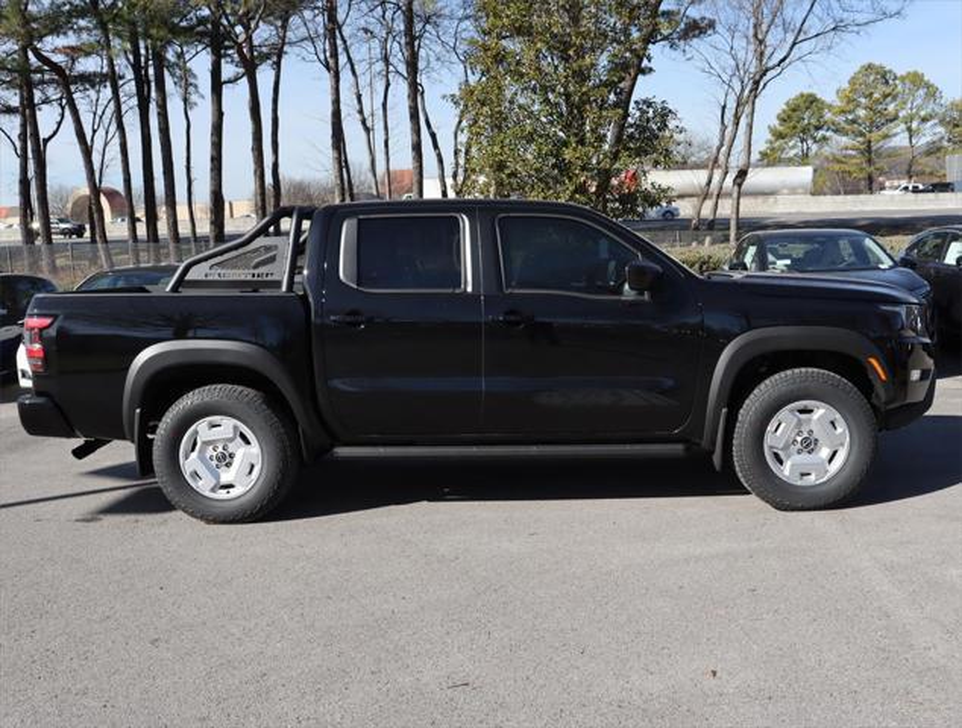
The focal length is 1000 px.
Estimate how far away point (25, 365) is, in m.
6.371
